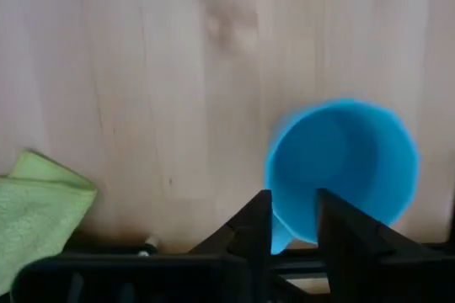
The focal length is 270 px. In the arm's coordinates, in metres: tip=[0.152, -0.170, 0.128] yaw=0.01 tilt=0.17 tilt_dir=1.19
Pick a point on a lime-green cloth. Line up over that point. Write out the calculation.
Lime-green cloth: pixel (43, 197)
Going straight down, the gripper lands at: (263, 146)
Offset right in the picture ≈ -0.183 m
Offset up in the picture ≈ -0.037 m
Picture right, in the arm's axes = (cos(yaw), sin(yaw)) = (cos(0.01), sin(0.01)) = (1.000, 0.010)
Picture up, in the arm's axes = (-sin(yaw), cos(yaw)) = (-0.010, 1.000)
Move = offset right × picture right + offset up × picture up = -0.183 × (1.000, 0.010) + (-0.037) × (-0.010, 1.000) = (-0.183, -0.039) m
Target = tip + move = (0.152, -0.170) + (-0.183, -0.039) = (-0.031, -0.209) m
Length of the move = √((-0.183)² + (-0.039)²) = 0.187 m
Lined up already (within 0.02 m)? 0.187 ≥ 0.02, so no
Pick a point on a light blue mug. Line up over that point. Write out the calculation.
Light blue mug: pixel (342, 148)
Going straight down, the gripper lands at: (263, 146)
Offset right in the picture ≈ 0.068 m
Offset up in the picture ≈ 0.000 m
Picture right, in the arm's axes = (cos(yaw), sin(yaw)) = (cos(0.01), sin(0.01)) = (1.000, 0.010)
Picture up, in the arm's axes = (-sin(yaw), cos(yaw)) = (-0.010, 1.000)
Move = offset right × picture right + offset up × picture up = 0.068 × (1.000, 0.010) + 0.000 × (-0.010, 1.000) = (0.068, 0.001) m
Target = tip + move = (0.152, -0.170) + (0.068, 0.001) = (0.220, -0.169) m
Length of the move = √(0.068² + 0.001²) = 0.068 m
Lined up already (within 0.02 m)? 0.068 ≥ 0.02, so no
